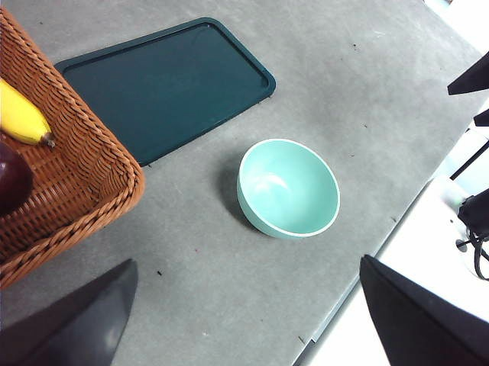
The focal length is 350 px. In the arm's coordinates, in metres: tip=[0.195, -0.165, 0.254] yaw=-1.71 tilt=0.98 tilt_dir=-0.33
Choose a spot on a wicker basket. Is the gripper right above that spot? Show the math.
Wicker basket: pixel (89, 181)
Spot straight below the gripper: (179, 359)
Gap right in the picture ~ -0.110 m
Gap up in the picture ~ 0.151 m
Picture right, in the arm's axes = (cos(yaw), sin(yaw)) = (cos(-1.71), sin(-1.71)) = (-0.139, -0.990)
Picture up, in the arm's axes = (-sin(yaw), cos(yaw)) = (0.990, -0.139)
Move = gap right * picture right + gap up * picture up = -0.110 * (-0.139, -0.990) + 0.151 * (0.990, -0.139) = (0.165, 0.088) m
Goal = tip + move = (0.195, -0.165) + (0.165, 0.088) = (0.360, -0.077) m
Length of the move = sqrt(0.165**2 + 0.088**2) = 0.187 m
Lined up (within 0.02 m)? 0.187 >= 0.02, so no
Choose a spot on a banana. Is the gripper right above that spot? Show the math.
Banana: pixel (23, 121)
Spot straight below the gripper: (179, 359)
Gap right in the picture ~ -0.169 m
Gap up in the picture ~ 0.180 m
Picture right, in the arm's axes = (cos(yaw), sin(yaw)) = (cos(-1.71), sin(-1.71)) = (-0.139, -0.990)
Picture up, in the arm's axes = (-sin(yaw), cos(yaw)) = (0.990, -0.139)
Move = gap right * picture right + gap up * picture up = -0.169 * (-0.139, -0.990) + 0.180 * (0.990, -0.139) = (0.202, 0.142) m
Goal = tip + move = (0.195, -0.165) + (0.202, 0.142) = (0.397, -0.023) m
Length of the move = sqrt(0.202**2 + 0.142**2) = 0.247 m
Lined up (within 0.02 m)? 0.247 >= 0.02, so no
